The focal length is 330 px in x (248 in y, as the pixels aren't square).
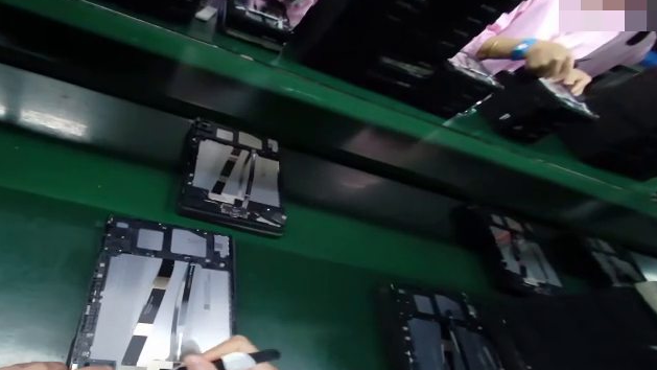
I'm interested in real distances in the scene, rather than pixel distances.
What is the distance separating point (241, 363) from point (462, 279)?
19.55 inches

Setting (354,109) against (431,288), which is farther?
(354,109)

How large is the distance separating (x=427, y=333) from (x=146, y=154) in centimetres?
48.8

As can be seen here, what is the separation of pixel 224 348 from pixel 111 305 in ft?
0.385

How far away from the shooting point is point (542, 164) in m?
1.440

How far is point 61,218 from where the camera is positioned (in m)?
0.302

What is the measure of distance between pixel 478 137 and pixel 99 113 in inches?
43.58

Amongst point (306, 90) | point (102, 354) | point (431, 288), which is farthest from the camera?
point (306, 90)

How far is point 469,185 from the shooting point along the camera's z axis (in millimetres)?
1350

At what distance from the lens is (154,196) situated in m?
0.406

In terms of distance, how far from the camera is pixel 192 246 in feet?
1.134

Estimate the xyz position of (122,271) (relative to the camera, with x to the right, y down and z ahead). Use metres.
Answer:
(-0.186, 0.102, 0.272)

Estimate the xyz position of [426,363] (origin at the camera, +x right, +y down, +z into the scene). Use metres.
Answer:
(0.120, 0.277, 0.430)

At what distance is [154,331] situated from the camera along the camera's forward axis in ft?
0.807

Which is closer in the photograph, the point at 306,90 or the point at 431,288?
the point at 431,288

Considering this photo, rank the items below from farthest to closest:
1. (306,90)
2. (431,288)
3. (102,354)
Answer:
(306,90) > (431,288) > (102,354)

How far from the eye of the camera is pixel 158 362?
22.6 centimetres

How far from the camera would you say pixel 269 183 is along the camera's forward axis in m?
0.532

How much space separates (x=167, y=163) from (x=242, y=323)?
0.310 meters

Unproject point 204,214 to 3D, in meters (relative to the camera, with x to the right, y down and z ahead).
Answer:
(-0.144, 0.039, 0.407)

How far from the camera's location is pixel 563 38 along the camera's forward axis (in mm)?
1403

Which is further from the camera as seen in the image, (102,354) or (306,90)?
(306,90)

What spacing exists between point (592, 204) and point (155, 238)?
152.9 centimetres
